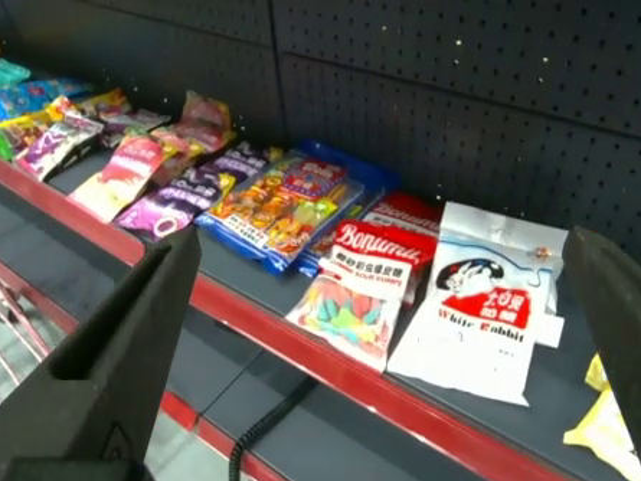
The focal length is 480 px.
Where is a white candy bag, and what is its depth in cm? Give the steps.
Position in the image: (464, 350)
Endpoints: (429, 286), (541, 321)
Size in pixels = √((541 − 429)² + (321 − 286)²) = 117 px
Physical size ≈ 12.1 cm
Distance = focal length × physical size / size in pixels = 480 × 12.1 / 117 = 49.6 cm
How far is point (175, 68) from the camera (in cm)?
86.3
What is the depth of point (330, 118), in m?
0.728
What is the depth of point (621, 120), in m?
0.505
